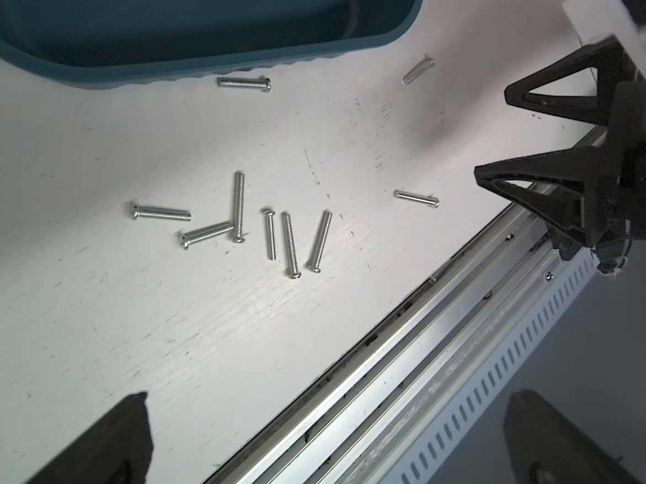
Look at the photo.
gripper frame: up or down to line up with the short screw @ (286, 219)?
down

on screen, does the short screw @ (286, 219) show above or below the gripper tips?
above

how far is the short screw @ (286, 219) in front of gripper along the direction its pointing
16.7 cm

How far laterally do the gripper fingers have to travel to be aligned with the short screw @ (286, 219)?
left by 3.4 cm

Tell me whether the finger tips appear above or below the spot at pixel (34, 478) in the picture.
above

